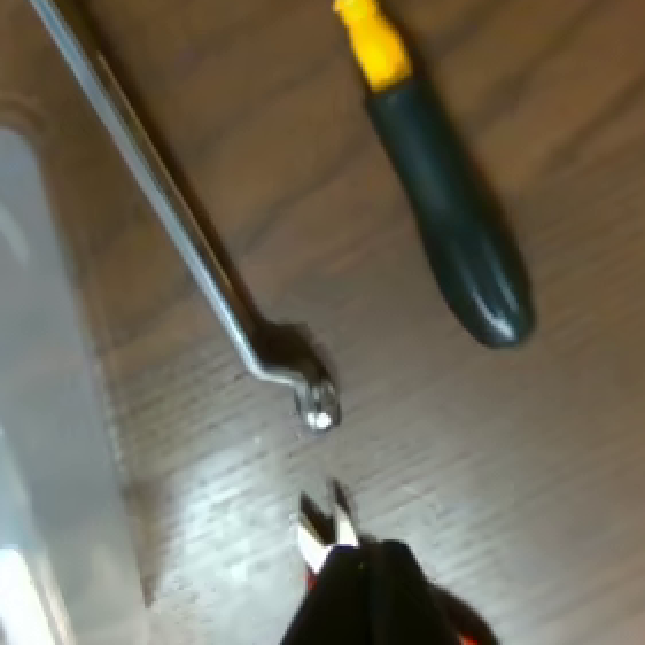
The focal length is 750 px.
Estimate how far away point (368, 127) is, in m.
0.195
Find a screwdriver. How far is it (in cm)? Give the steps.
Location: (471, 251)
Opposite edges: (383, 144), (449, 117)
Span in the image = sqrt((449 - 383)**2 + (144 - 117)**2) = 71 px
Actual span ~ 1.8 cm
Depth = focal length * actual span / span in the image = 750 * 1.8 / 71 = 19.0 cm
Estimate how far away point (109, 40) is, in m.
0.182
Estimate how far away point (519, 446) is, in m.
0.232
